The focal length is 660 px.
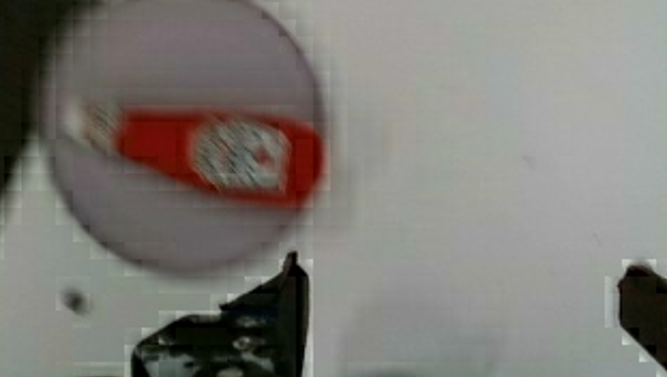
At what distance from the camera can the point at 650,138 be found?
0.576m

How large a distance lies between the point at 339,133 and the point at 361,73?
0.054 metres

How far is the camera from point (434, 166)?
0.568 m

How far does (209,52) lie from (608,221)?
14.66 inches

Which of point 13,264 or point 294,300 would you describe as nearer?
point 294,300

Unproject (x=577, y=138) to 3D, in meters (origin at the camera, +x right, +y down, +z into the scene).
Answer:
(0.211, -0.044, 0.572)

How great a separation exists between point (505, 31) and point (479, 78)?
4.6 centimetres

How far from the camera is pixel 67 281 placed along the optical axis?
1.839 feet

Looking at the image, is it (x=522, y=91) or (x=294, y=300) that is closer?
(x=294, y=300)

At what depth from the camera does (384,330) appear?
580 mm

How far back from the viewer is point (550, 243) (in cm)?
58.0

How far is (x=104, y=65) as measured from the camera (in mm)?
533

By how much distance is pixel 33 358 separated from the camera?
0.563 metres

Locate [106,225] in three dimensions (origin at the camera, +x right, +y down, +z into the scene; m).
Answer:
(-0.188, 0.031, 0.550)

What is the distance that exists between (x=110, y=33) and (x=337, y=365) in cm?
33.8

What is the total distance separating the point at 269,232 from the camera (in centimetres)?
56.1

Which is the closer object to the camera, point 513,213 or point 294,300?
point 294,300

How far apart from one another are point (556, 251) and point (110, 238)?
15.00 inches

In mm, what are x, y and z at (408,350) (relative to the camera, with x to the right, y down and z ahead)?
(65, 141, 583)

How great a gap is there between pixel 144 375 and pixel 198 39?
466 millimetres

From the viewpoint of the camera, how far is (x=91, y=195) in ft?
1.790
